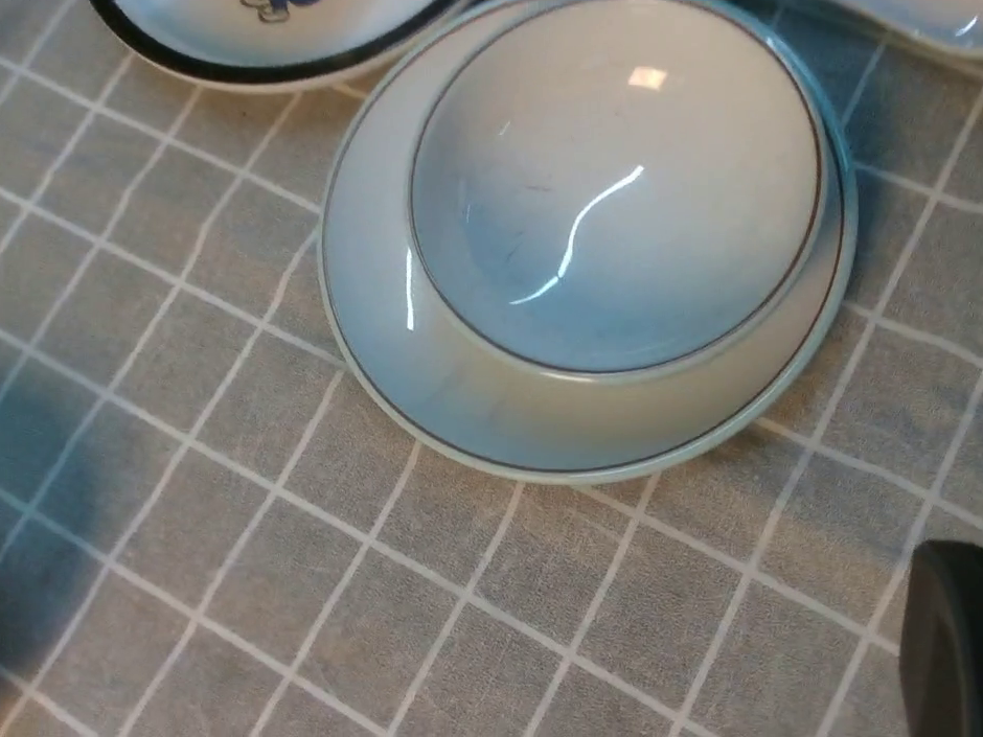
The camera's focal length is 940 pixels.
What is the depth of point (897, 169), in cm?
32.8
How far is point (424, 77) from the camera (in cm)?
34.0
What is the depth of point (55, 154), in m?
0.378
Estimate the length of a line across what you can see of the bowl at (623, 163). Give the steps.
Real size: about 12.6 cm
Edge pixels: (417, 145), (818, 225)
Apparent size = sqrt((818 - 417)^2 + (225 - 145)^2) = 409 px
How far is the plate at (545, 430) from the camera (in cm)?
31.8
